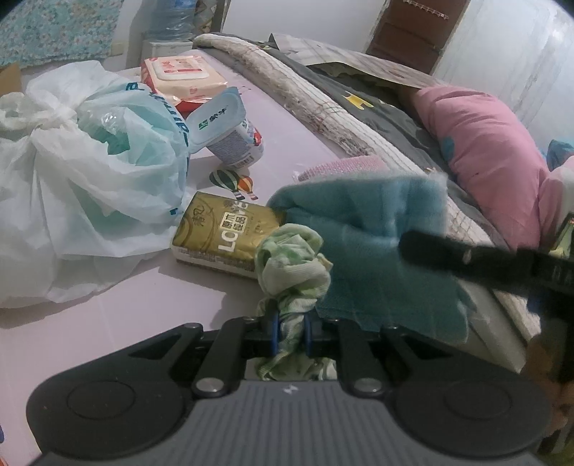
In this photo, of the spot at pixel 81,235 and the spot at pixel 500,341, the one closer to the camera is the spot at pixel 81,235.
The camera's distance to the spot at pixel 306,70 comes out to 44.6cm.
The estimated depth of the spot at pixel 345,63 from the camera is 51.9cm.
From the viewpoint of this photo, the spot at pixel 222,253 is 16.8cm away.
